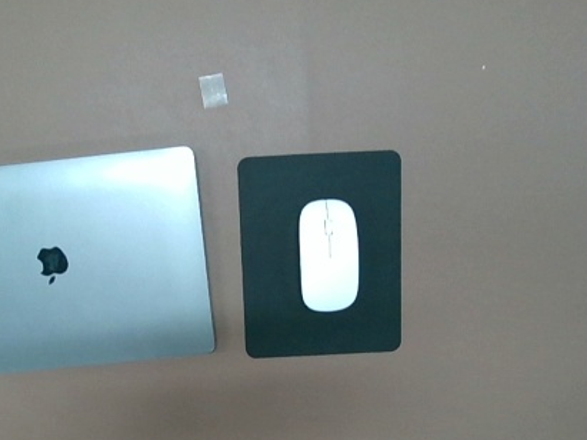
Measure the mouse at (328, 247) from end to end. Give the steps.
Real size ≈ 11.6 cm
Edges: (327, 199), (331, 311)
Apparent size = √((331 − 327)² + (311 − 199)²) = 112 px
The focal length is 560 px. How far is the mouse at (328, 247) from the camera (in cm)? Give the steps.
Depth = focal length × real size ÷ apparent size = 560 × 11.6 ÷ 112 = 58.0 cm
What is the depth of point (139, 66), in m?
0.538
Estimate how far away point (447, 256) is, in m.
0.566
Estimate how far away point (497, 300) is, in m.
0.573
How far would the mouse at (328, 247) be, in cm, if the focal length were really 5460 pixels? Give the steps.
Depth = focal length × real size ÷ apparent size = 5460 × 11.6 ÷ 112 = 565.5 cm
